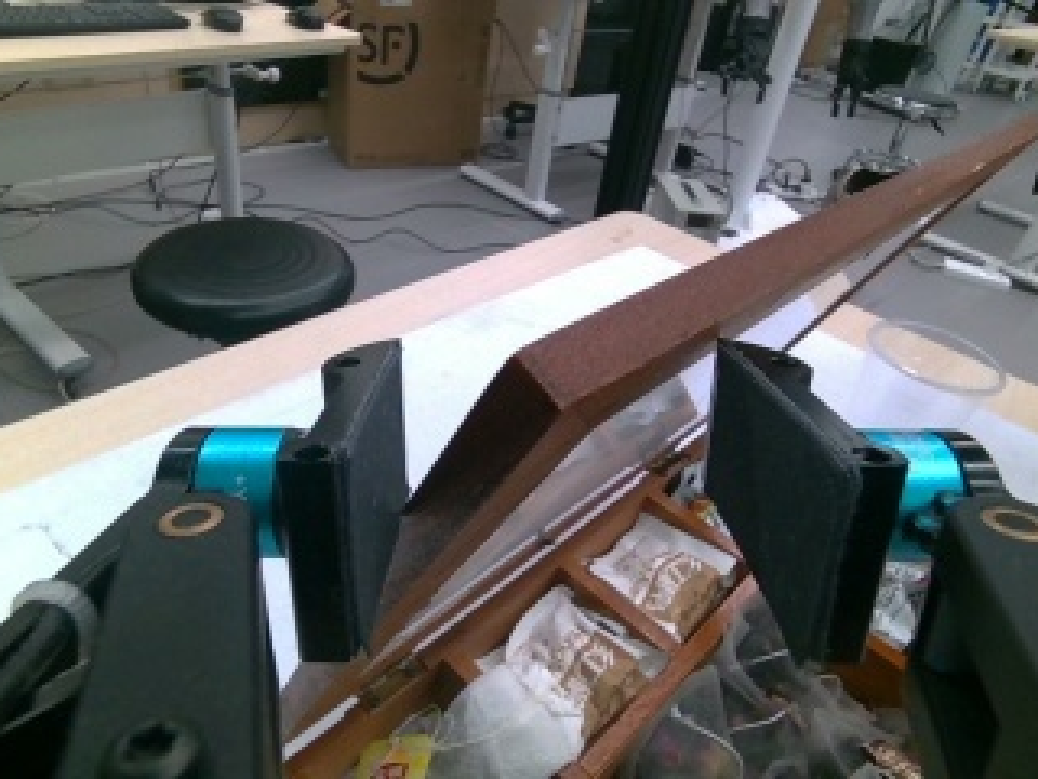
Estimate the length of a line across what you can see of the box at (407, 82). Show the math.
Real span ≈ 56.1 cm
Edges: (329, 82), (484, 82)
Span in the image = 484 - 329 = 155 px
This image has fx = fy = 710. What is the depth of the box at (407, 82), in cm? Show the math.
Depth = focal length · real span / span in the image = 710 · 56.1 / 155 = 257.0 cm
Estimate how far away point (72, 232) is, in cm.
201.4
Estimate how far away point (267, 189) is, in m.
2.382
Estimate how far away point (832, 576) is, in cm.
7.6
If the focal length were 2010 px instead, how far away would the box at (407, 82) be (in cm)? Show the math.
Depth = focal length · real span / span in the image = 2010 · 56.1 / 155 = 727.5 cm
